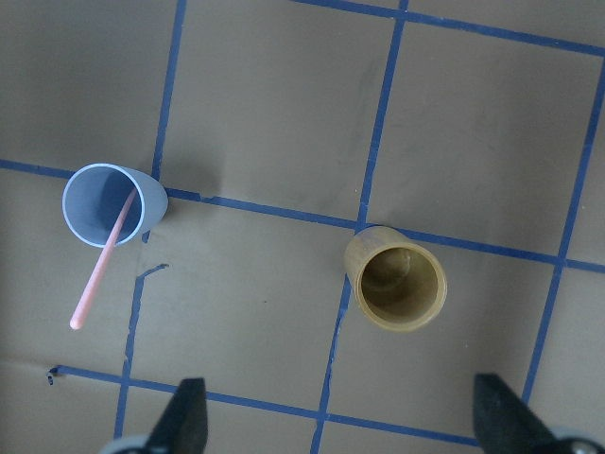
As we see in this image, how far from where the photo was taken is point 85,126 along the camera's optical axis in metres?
0.505

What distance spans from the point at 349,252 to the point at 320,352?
0.137 meters

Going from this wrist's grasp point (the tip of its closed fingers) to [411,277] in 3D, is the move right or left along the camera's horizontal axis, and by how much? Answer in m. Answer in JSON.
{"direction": "right", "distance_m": 0.105}

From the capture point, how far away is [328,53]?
489 mm

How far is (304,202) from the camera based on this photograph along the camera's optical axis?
50.8cm

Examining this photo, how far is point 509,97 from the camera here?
49.0cm

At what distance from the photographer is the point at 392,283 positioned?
19.76 inches

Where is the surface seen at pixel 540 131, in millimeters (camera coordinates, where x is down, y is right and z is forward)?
(-107, 265, 494)

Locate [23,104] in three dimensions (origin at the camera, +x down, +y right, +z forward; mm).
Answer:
(-141, -324, 503)

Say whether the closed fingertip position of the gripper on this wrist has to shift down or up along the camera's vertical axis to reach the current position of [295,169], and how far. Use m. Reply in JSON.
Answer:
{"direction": "up", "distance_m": 0.123}

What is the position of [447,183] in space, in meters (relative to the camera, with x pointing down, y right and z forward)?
(-0.049, 0.163, 0.502)

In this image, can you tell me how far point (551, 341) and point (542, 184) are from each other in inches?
7.36

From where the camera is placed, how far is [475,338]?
0.522 m

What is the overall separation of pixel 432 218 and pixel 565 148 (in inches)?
6.60

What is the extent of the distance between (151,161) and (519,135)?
1.376 feet

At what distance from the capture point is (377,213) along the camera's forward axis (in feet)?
1.666

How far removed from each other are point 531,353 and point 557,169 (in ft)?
0.713

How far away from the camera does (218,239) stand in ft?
1.692

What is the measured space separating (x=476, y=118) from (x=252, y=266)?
1.003 feet

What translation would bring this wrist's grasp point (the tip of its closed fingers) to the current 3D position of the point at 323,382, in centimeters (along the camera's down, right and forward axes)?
(13.0, 1.2, 37.2)

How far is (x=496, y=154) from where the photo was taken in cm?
49.8

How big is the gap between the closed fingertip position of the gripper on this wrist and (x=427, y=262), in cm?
28.0

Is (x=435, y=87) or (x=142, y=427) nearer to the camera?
(x=435, y=87)

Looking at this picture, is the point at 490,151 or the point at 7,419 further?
the point at 7,419

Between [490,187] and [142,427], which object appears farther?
[142,427]
